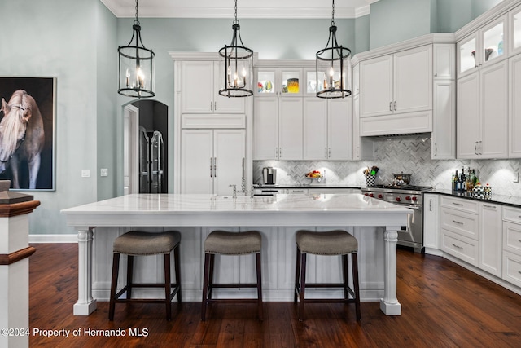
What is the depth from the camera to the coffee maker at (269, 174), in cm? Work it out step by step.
Opposite edges: (269, 166), (269, 185)
Real size across the line of sight ≈ 31.3 cm
Size in the image = 185 - 166 = 19 px
Focal length ≈ 310 px
Depth = focal length · real size / size in the image = 310 · 31.3 / 19 = 510.7 cm
